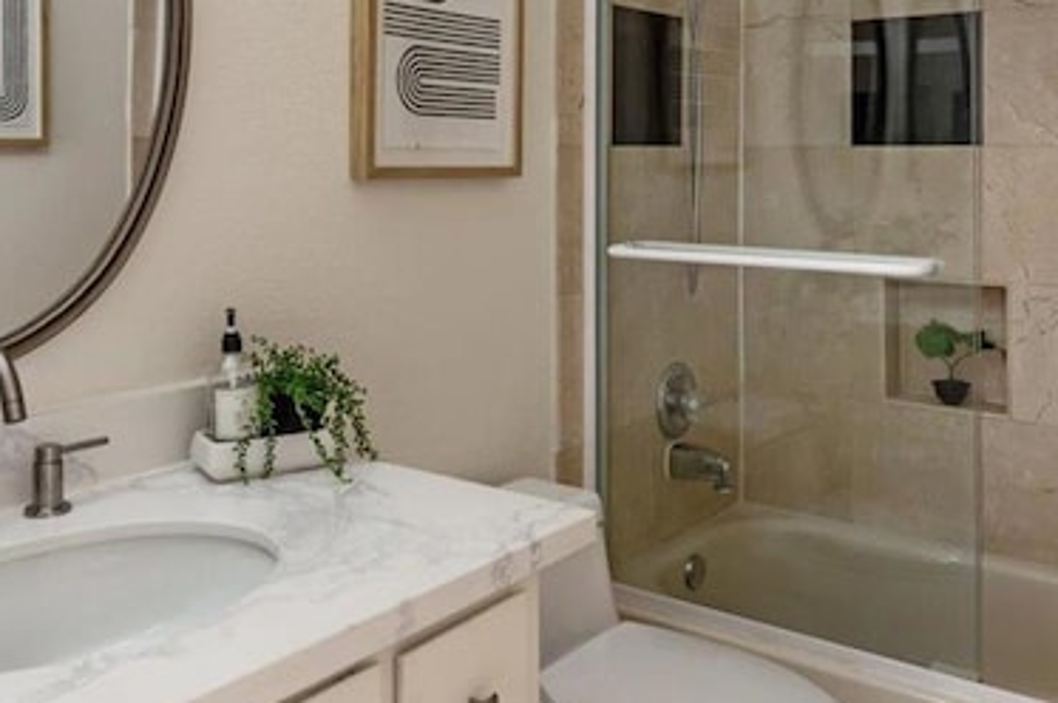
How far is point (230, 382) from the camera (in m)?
1.500
